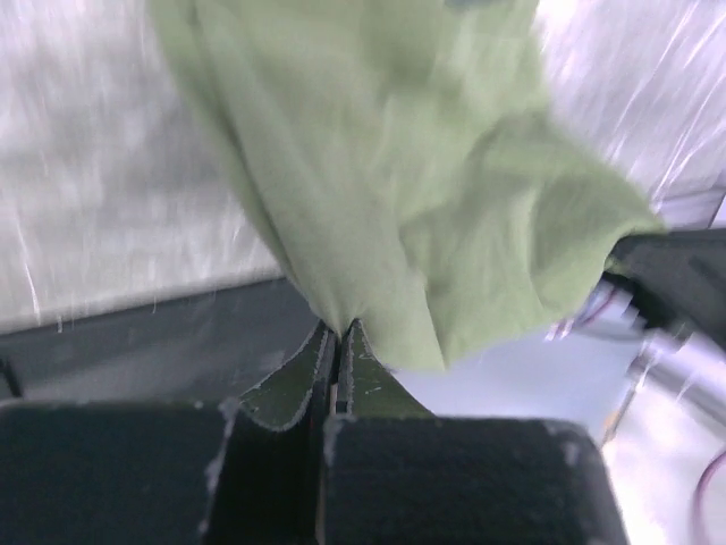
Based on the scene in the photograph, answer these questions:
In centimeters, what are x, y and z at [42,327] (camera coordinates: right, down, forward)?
(-16.9, 2.8, 23.2)

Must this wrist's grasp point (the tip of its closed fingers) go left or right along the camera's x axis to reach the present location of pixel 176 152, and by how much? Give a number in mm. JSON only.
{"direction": "left", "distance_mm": 90}

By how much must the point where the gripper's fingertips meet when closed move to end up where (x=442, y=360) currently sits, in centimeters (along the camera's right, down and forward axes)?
(4.4, 2.3, 6.1)

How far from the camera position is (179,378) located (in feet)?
0.942

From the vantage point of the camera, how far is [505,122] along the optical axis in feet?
0.993

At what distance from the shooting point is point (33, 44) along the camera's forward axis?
182 millimetres

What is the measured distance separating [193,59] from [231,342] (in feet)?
0.558

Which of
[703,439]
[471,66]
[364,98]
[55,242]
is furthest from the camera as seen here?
[703,439]

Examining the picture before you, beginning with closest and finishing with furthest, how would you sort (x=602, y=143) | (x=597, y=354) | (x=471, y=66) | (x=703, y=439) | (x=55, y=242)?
(x=55, y=242)
(x=471, y=66)
(x=602, y=143)
(x=597, y=354)
(x=703, y=439)

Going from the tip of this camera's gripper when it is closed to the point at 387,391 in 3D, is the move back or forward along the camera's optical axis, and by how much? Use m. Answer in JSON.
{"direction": "back", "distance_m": 0.063}

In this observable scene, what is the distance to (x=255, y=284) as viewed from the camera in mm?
287

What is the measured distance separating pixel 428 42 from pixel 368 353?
22.1 cm

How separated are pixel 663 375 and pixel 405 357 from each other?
753mm

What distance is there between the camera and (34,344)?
0.234m

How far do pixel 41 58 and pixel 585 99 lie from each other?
1.245ft

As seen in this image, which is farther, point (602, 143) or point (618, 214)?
point (602, 143)

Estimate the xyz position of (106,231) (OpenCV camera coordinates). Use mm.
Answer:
(-132, -23, 228)

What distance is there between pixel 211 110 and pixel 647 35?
37.6 centimetres

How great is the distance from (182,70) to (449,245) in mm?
162

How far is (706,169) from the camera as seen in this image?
1.793 ft

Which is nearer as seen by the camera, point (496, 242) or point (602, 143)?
point (496, 242)

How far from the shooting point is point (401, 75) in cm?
26.3

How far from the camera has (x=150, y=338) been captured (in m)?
0.265

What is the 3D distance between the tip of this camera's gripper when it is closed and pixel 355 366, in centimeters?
4.9

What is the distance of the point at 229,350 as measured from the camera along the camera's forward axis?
29.6 centimetres

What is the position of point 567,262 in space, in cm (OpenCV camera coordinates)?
(10.8, -0.7, 23.1)
